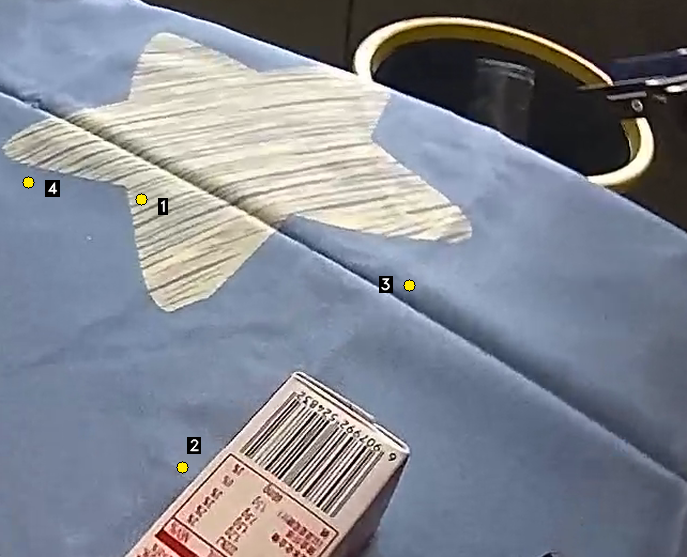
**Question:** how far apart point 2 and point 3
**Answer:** About 4.6 inches.

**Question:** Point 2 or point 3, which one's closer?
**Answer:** Point 2.

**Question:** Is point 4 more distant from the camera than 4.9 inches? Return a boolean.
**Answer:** True

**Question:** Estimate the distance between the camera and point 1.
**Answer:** About 11.3 inches.

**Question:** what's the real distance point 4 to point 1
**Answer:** About 2.4 inches.

